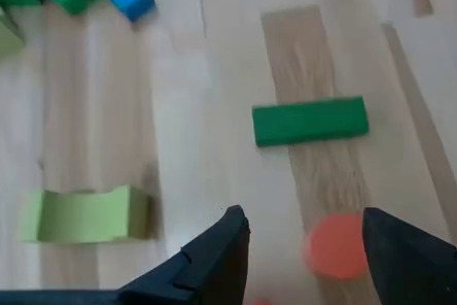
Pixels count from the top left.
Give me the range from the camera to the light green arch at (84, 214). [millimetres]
About 201 millimetres from the camera.
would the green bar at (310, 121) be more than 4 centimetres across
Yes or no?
no
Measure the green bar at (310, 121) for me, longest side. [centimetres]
7.4 centimetres, roughly.
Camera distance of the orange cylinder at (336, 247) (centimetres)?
Approximately 15.0 centimetres.
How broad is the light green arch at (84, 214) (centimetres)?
roughly 3.1 centimetres
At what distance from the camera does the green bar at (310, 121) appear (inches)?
I'd say 8.6 inches.
